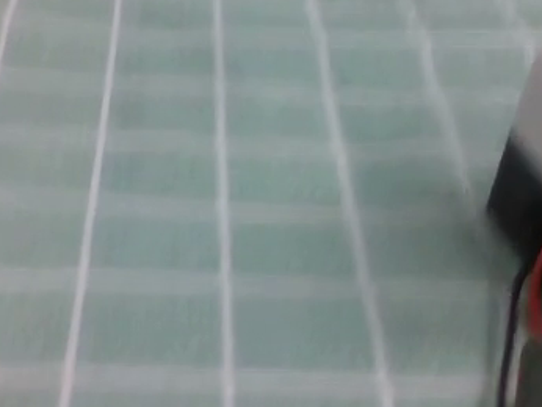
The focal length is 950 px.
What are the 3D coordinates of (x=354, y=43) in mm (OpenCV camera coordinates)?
(40, -77, 456)

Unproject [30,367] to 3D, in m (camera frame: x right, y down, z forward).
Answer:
(-0.074, 0.051, 0.290)

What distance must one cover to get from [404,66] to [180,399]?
8.63 inches

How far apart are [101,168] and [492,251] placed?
0.496ft

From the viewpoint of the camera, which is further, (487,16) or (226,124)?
(487,16)

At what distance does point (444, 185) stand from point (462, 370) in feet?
0.31

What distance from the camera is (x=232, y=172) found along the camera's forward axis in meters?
0.37

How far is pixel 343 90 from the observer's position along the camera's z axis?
1.391 feet

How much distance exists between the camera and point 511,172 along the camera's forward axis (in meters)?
0.34

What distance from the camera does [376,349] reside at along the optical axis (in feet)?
1.00

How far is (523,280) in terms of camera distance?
0.34 meters

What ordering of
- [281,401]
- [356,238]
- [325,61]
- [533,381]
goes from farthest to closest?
[325,61], [356,238], [281,401], [533,381]

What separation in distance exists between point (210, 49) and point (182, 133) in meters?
0.07

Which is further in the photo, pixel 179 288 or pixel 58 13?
pixel 58 13

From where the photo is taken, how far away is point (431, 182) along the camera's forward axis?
377 mm

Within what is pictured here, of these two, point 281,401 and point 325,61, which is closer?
point 281,401

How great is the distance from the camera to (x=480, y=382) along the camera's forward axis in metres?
0.30

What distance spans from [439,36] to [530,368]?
0.37m

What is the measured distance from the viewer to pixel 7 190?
354 mm

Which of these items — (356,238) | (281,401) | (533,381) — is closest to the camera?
(533,381)

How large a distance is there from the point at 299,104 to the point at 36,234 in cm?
13.5

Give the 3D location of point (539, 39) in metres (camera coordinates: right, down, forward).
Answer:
(0.130, -0.080, 0.470)

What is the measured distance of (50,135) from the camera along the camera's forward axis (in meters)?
0.38
